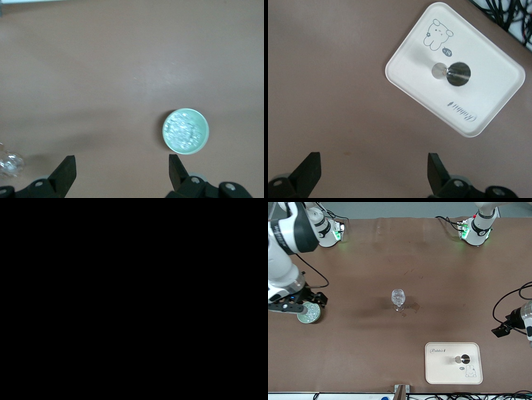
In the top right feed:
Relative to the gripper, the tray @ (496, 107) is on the right.
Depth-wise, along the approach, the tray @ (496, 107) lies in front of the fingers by 0.316 meters.
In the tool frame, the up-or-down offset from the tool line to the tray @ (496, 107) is 0.002 meters up.
